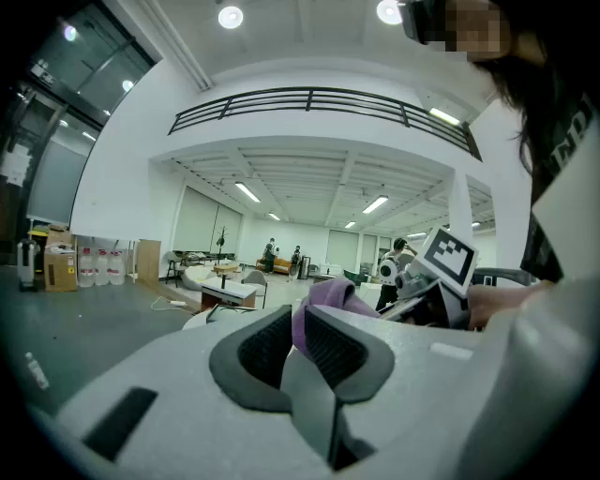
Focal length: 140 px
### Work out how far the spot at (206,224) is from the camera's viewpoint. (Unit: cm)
Around 449.7 cm.

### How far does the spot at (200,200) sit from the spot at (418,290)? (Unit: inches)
Just about 208.8 in.

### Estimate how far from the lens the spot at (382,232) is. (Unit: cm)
I'd estimate 529.0 cm.

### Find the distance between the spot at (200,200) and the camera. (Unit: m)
Close to 4.001 m.

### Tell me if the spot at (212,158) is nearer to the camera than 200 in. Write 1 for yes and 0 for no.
1

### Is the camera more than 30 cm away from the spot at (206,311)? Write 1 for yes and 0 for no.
1

